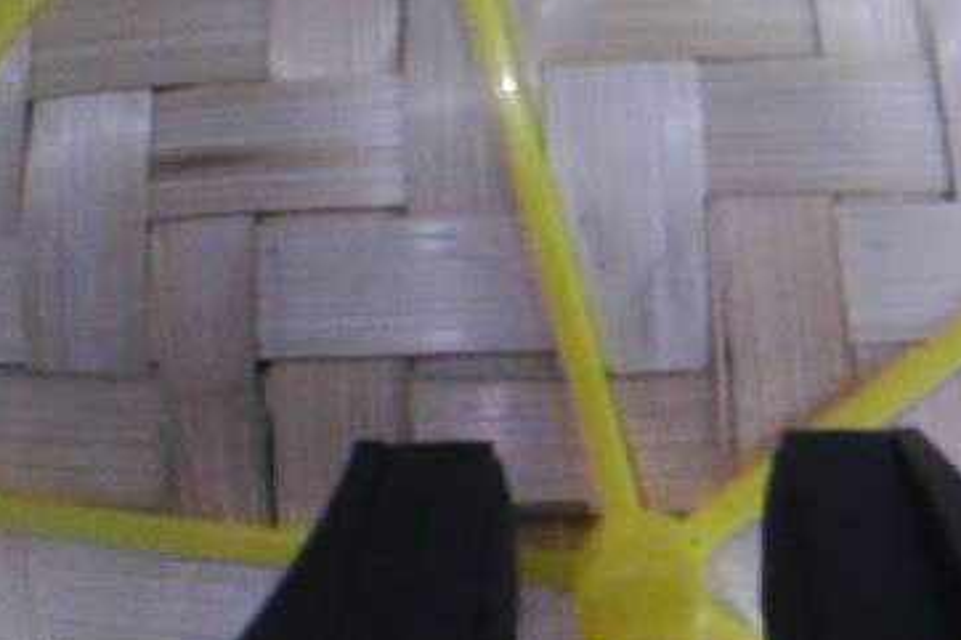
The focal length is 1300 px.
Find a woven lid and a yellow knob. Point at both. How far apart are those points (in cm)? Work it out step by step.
Woven lid: at (654, 142), depth ≈ 14.7 cm
Yellow knob: at (641, 593), depth ≈ 13.6 cm
Gap across the image ≈ 4.7 cm
Depth gap = 14.7 - 13.6 = 1.1 cm
Distance = √(gap across the image² + depth gap²) = √(4.7² + 1.1²) = 4.8 cm
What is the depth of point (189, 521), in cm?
15.1
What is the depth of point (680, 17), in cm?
15.0
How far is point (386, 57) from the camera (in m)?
0.150
